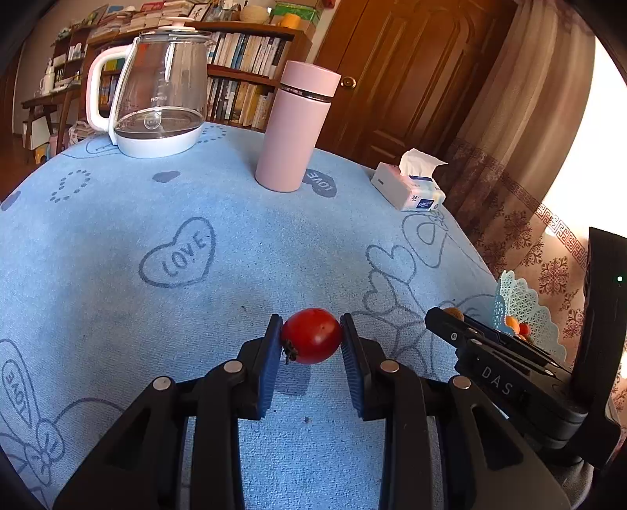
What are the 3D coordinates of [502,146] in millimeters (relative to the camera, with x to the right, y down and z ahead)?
(733, -431, 627)

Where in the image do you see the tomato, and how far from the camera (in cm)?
(312, 336), 10.2 cm

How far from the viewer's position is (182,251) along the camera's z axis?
0.18 meters

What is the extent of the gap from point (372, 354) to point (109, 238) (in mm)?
217

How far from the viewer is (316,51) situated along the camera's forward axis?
2.857 feet

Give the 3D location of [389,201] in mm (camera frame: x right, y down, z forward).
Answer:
(137, -100, 396)

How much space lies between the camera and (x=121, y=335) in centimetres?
11.4

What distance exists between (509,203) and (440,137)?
561mm

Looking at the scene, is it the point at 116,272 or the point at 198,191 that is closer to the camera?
the point at 116,272

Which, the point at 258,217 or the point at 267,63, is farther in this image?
the point at 267,63

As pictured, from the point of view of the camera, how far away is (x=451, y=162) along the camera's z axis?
884mm

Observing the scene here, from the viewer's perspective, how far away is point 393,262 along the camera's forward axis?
268 millimetres

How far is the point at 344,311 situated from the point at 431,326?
73 millimetres

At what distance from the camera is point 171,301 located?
147 millimetres

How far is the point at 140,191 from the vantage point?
203 millimetres

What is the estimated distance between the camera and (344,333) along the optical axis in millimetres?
106

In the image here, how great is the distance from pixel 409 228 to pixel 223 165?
0.930ft
